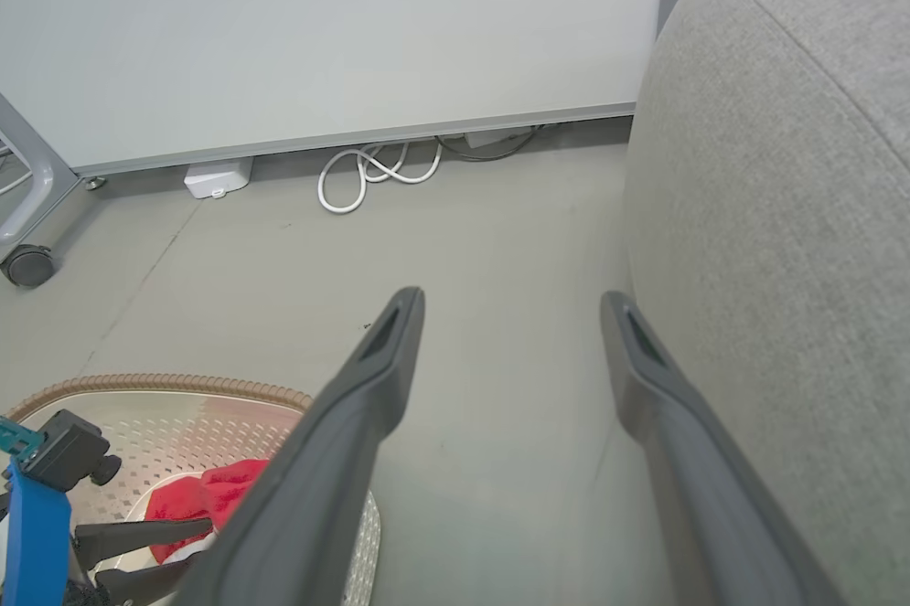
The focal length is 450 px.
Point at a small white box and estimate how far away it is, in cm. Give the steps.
Pixel: (219, 178)
Edge pixels: (184, 183), (249, 175)
Apparent size = sqrt((249 - 184)^2 + (183 - 175)^2) = 65 px
Actual size ≈ 9.9 cm
Distance from the camera = focal length * actual size / apparent size = 450 * 9.9 / 65 = 68.5 cm
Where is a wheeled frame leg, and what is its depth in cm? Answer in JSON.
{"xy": [26, 266], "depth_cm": 61.1}
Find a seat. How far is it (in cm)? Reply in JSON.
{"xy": [894, 229], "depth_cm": 11.8}
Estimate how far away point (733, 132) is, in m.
0.19
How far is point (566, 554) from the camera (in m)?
0.36
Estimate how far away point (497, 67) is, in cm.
59.0
